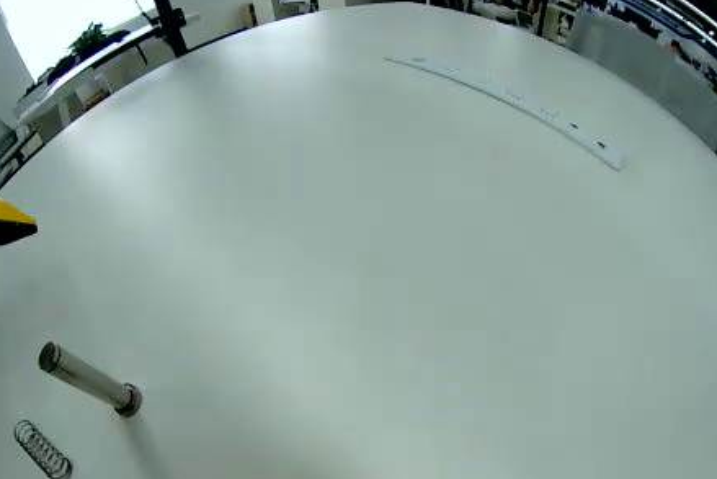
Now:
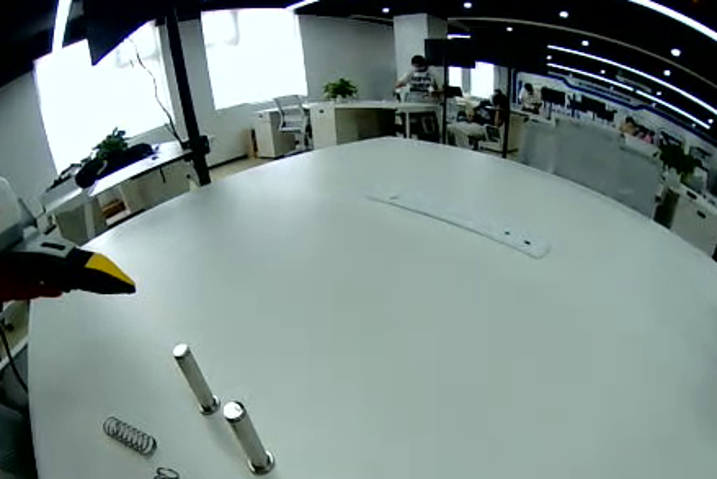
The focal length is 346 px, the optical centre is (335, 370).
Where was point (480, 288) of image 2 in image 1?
[551, 202]
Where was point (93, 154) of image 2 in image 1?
[69, 52]
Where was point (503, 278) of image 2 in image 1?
[579, 192]
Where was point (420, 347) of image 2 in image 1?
[463, 300]
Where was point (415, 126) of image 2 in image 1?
[437, 1]
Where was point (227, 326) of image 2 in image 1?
[160, 253]
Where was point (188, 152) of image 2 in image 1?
[157, 28]
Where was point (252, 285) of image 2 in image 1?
[203, 181]
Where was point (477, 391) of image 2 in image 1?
[547, 398]
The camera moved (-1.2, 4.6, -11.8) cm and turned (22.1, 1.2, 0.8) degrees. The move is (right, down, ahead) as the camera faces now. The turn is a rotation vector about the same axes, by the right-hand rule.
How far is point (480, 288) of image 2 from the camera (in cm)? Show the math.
Same point in image 1: (551, 202)
Lens distortion: too large to triangulate
Depth by eye ≈ 32.8 cm
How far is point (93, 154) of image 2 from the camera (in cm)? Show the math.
Same point in image 1: (69, 52)
Lens distortion: too large to triangulate
Depth by eye ≈ 201.5 cm
